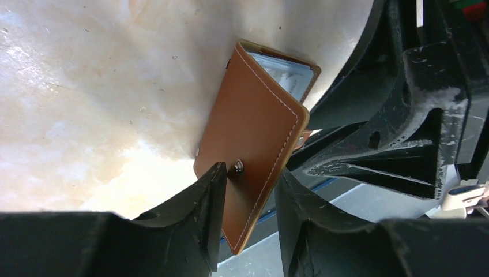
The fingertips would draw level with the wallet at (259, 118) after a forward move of 1.1 cm.
